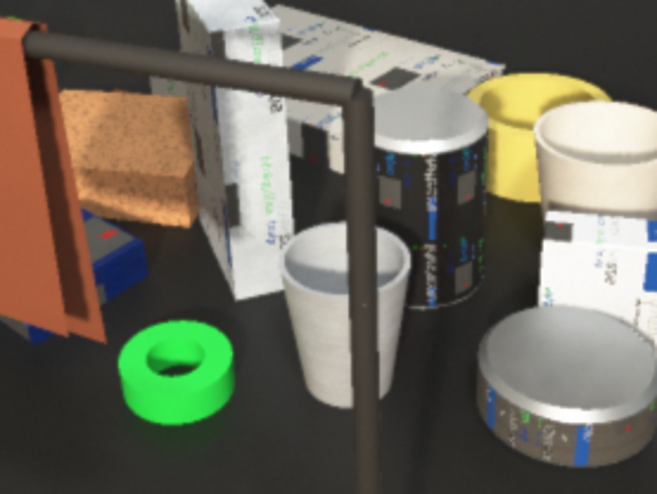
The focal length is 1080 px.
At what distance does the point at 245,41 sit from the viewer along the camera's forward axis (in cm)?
56.0

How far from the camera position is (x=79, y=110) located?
2.549 ft

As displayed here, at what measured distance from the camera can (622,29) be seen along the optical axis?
0.95m

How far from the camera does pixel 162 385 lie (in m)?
0.56

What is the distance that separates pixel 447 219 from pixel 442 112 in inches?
2.32

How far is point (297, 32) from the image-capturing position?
0.91 m

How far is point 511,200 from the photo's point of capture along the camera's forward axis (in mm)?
732

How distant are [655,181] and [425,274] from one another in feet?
0.43

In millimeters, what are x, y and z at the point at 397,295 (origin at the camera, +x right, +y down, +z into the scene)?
(33, 23, 537)

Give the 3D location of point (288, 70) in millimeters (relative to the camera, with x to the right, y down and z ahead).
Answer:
(-10, -46, 278)

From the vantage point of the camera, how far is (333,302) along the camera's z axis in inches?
20.61

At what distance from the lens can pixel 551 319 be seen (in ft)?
1.88
